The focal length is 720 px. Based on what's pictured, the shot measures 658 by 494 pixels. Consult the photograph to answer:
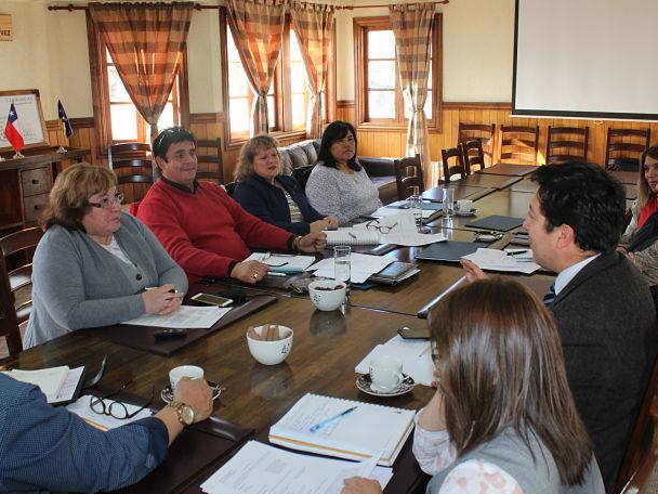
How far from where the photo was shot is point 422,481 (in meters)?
1.35

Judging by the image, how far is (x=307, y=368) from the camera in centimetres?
181

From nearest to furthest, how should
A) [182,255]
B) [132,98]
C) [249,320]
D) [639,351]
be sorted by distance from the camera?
[639,351] < [249,320] < [182,255] < [132,98]

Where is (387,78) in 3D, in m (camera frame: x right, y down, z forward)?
(0.68, -1.95, 8.33)

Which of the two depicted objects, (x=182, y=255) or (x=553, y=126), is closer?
(x=182, y=255)

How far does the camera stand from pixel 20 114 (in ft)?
19.9

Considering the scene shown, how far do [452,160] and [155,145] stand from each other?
5.84 meters

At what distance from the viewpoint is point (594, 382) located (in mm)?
1549

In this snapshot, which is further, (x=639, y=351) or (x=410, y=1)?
(x=410, y=1)

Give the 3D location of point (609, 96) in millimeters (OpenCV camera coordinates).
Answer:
(2751, -1468, 7048)

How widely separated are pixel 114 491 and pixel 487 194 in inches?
135

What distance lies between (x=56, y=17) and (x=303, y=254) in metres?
4.34

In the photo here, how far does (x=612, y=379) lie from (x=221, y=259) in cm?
158

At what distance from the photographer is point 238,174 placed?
366 centimetres

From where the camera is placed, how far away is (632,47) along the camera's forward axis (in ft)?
22.5

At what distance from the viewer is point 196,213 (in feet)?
10.2

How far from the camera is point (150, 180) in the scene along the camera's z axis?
5518mm

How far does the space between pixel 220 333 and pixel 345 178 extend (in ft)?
6.97

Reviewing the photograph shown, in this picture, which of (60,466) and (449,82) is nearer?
(60,466)

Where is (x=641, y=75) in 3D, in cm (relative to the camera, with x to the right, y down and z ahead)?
(298, -164, 687)

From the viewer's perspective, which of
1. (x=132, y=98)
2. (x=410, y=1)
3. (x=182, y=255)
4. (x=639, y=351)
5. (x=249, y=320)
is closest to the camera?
(x=639, y=351)

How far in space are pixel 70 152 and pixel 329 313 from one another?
455 cm

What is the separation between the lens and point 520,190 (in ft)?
14.9
